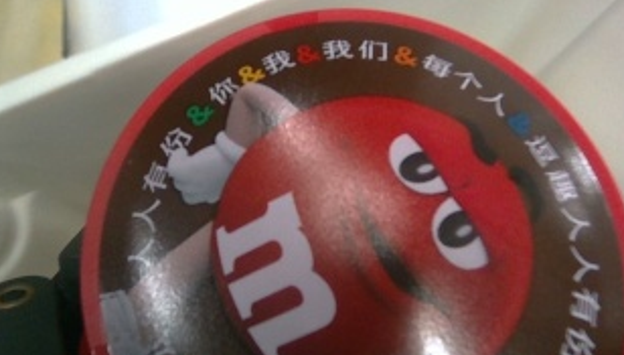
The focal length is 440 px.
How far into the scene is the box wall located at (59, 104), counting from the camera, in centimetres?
7.0 cm
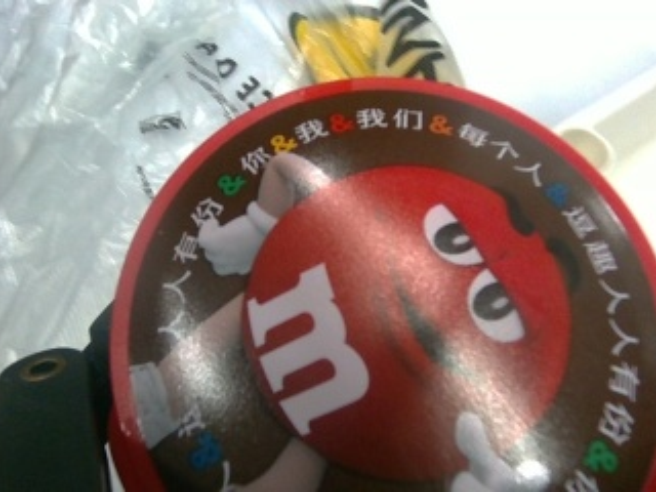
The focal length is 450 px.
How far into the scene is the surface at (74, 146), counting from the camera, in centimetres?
17.9 cm
